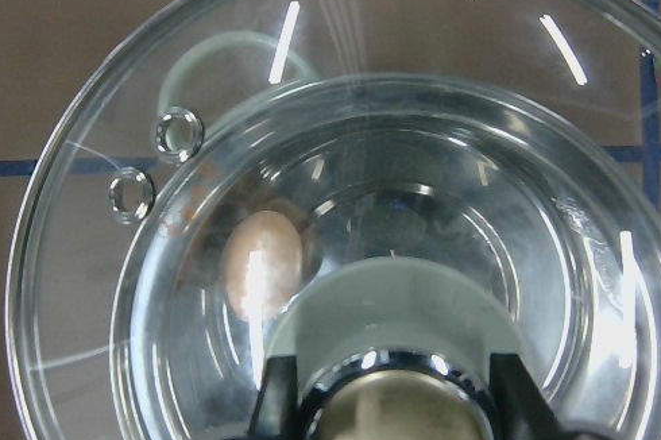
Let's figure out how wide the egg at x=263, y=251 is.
Roughly 36 millimetres.
